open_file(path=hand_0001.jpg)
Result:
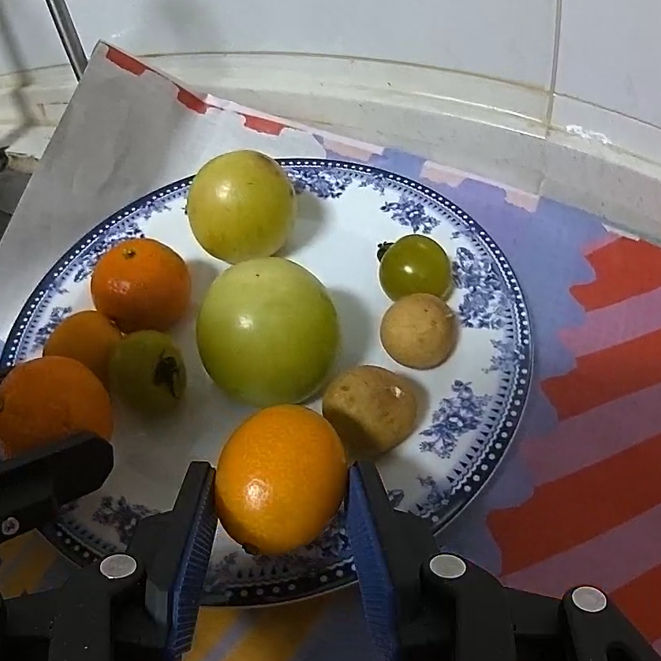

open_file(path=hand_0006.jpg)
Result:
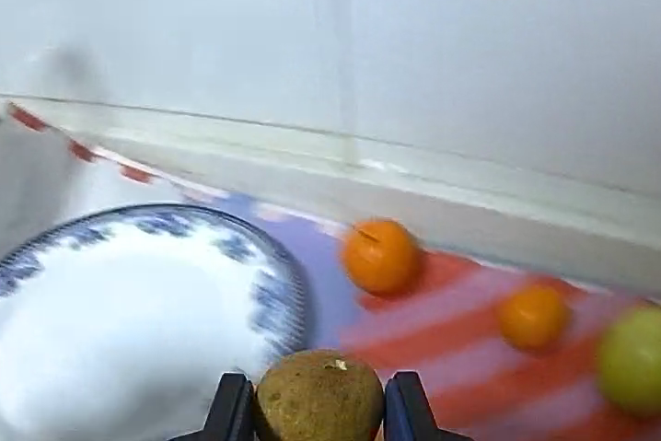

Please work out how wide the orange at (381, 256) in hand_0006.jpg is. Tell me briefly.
The orange at (381, 256) in hand_0006.jpg is roughly 4.8 cm across.
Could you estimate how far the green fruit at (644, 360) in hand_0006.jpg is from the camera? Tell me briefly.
In camera coordinates, the green fruit at (644, 360) in hand_0006.jpg has a depth of 21.2 cm.
